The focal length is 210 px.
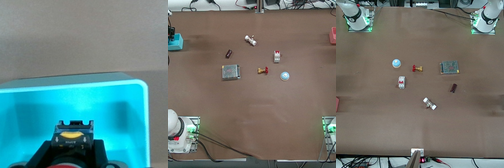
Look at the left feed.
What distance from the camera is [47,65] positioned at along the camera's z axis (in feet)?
0.76

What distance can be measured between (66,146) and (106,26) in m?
0.13

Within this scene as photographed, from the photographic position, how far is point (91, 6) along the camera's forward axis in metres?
0.21

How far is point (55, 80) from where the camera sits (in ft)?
0.64

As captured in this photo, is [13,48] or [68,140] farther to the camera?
[13,48]

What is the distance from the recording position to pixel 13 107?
0.24 m

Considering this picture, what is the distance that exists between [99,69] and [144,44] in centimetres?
5.4

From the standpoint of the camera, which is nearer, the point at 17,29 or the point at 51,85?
the point at 51,85

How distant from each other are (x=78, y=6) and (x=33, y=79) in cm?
8.7

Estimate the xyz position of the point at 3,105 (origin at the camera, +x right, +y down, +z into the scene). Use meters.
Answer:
(-0.082, 0.021, 0.220)

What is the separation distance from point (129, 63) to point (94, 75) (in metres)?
0.04

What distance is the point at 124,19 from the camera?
21.5 centimetres

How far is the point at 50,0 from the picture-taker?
8.44 inches

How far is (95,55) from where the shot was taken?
0.739 feet

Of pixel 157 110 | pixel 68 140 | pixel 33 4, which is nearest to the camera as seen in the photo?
pixel 68 140

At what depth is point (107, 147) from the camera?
24.8 cm

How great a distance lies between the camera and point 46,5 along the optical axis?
0.707ft

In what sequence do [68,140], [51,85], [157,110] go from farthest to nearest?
[157,110] → [51,85] → [68,140]

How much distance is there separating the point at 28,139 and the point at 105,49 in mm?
137

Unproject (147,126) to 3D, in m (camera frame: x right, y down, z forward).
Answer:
(0.049, 0.033, 0.167)

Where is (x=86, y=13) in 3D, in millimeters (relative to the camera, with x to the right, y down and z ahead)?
(2, -73, 216)

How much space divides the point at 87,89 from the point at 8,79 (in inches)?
3.48

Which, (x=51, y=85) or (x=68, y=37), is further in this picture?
(x=68, y=37)
